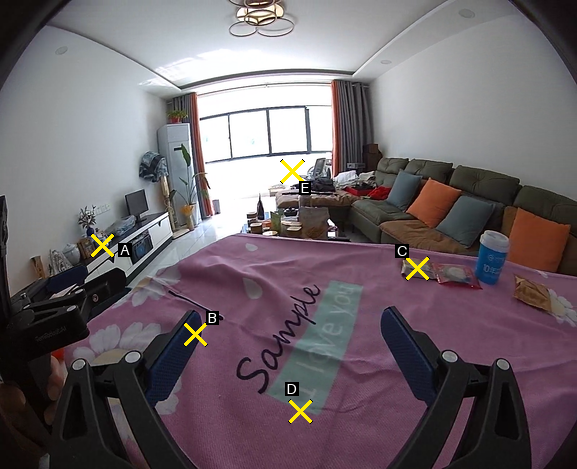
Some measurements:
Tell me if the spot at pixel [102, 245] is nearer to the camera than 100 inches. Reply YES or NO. YES
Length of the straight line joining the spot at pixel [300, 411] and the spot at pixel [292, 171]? approx. 189.4 inches
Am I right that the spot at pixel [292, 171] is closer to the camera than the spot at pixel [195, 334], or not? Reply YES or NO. NO
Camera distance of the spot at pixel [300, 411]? approx. 5.4 inches
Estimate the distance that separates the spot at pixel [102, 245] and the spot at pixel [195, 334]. approx. 85.5 inches
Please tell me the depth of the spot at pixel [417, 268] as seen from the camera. approx. 11.8 inches
